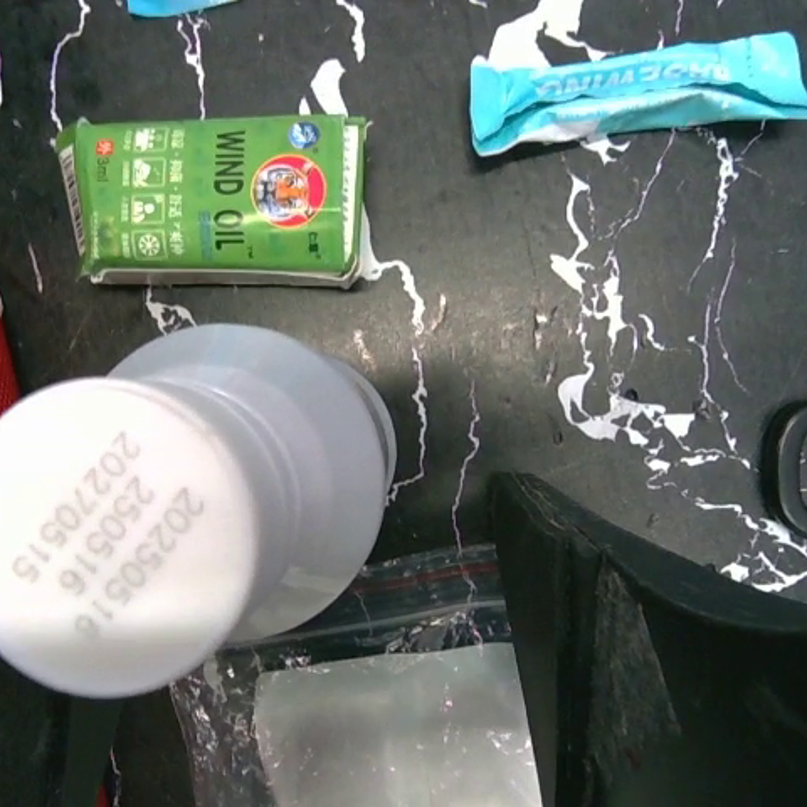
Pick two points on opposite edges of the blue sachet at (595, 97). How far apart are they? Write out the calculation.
True size: about 7.4 cm
Edge pixels: (470, 111), (802, 74)
Size in pixels = sqrt((802 - 470)^2 + (111 - 74)^2) = 334 px
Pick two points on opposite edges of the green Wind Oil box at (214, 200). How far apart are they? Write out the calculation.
True size: about 6.4 cm
Edge pixels: (69, 200), (362, 200)
Size in pixels = 362 - 69 = 293 px
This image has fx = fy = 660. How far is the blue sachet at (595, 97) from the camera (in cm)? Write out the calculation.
Depth = focal length * true size / size in pixels = 660 * 7.4 / 334 = 14.6 cm
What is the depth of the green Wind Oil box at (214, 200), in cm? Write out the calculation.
Depth = focal length * true size / size in pixels = 660 * 6.4 / 293 = 14.4 cm
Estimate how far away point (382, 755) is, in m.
0.153
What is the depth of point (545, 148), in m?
0.152
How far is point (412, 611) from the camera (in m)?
0.154
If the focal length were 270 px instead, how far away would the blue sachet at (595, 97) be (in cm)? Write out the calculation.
Depth = focal length * true size / size in pixels = 270 * 7.4 / 334 = 6.0 cm
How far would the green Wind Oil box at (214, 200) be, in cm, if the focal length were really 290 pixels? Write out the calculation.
Depth = focal length * true size / size in pixels = 290 * 6.4 / 293 = 6.3 cm
